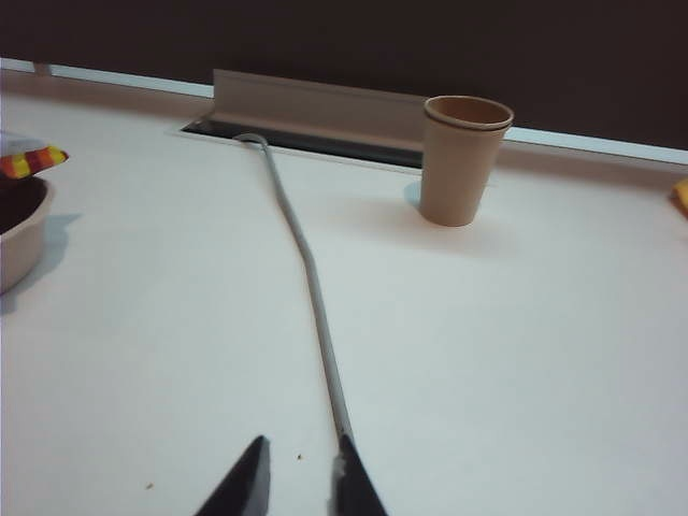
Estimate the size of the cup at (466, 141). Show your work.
Physical size ≈ 11.6 cm
Edges: (463, 225), (469, 96)
Size in pixels = √((469 − 463)² + (225 − 96)²) = 129 px
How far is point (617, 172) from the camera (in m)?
0.589
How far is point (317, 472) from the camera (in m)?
0.237
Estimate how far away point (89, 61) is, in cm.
72.3
